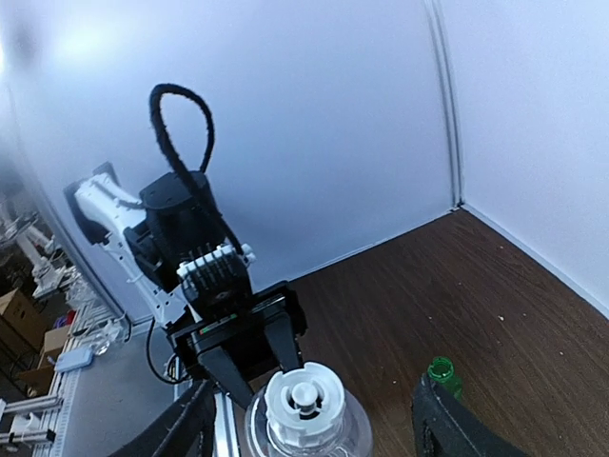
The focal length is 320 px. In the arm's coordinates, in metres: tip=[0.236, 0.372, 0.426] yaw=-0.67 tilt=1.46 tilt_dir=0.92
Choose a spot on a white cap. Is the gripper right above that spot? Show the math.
White cap: pixel (305, 397)
Going straight down, the gripper lands at: (331, 431)
Gap right in the image: about -0.008 m
Gap up in the image: about 0.012 m
Image right, in the arm's axes = (cos(yaw), sin(yaw)) = (cos(-0.67), sin(-0.67)) = (0.784, -0.621)
Image up, in the arm's axes = (-sin(yaw), cos(yaw)) = (0.621, 0.784)
Move = gap right * image right + gap up * image up = -0.008 * (0.784, -0.621) + 0.012 * (0.621, 0.784) = (0.001, 0.014) m
Goal = tip + move = (0.236, 0.372) + (0.001, 0.014) = (0.237, 0.386) m
Distance to move = sqrt(0.001^2 + 0.014^2) = 0.014 m
Lined up (within 0.02 m)? 0.014 < 0.02, so yes
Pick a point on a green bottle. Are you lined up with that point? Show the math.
Green bottle: pixel (441, 370)
Going straight down, the gripper lands at: (331, 431)
Gap right in the image: about 0.095 m
Gap up in the image: about 0.156 m
Image right, in the arm's axes = (cos(yaw), sin(yaw)) = (cos(-0.67), sin(-0.67)) = (0.784, -0.621)
Image up, in the arm's axes = (-sin(yaw), cos(yaw)) = (0.621, 0.784)
Move = gap right * image right + gap up * image up = 0.095 * (0.784, -0.621) + 0.156 * (0.621, 0.784) = (0.171, 0.063) m
Goal = tip + move = (0.236, 0.372) + (0.171, 0.063) = (0.407, 0.435) m
Distance to move = sqrt(0.171^2 + 0.063^2) = 0.182 m
Lined up (within 0.02 m)? 0.182 >= 0.02, so no
